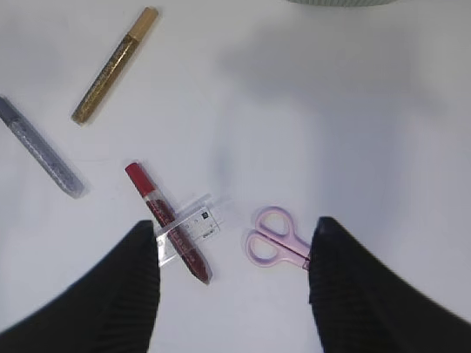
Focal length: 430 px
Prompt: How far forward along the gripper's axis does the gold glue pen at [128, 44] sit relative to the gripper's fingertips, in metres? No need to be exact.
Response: 0.31 m

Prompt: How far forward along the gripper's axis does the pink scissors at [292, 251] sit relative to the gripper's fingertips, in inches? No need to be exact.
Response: 8 in

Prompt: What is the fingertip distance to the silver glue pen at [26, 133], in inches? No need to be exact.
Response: 14 in

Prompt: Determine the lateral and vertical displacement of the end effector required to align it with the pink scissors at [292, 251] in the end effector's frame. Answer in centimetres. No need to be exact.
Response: right: 6 cm, then down: 17 cm

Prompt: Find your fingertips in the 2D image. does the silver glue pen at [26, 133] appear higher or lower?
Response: higher

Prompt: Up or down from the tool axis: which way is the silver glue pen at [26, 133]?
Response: down

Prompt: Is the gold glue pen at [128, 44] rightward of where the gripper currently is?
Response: nope

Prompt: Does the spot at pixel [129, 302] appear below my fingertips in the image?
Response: yep

